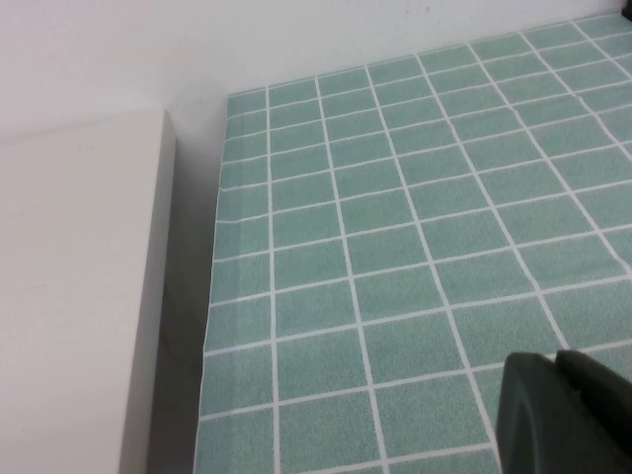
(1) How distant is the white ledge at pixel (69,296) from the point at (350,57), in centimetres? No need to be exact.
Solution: 34
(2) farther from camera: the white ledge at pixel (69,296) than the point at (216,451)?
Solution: Yes
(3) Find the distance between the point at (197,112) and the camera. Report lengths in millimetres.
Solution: 595
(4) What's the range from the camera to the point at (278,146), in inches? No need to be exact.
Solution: 20
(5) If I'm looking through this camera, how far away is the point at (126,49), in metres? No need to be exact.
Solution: 0.55
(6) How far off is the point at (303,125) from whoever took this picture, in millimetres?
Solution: 533
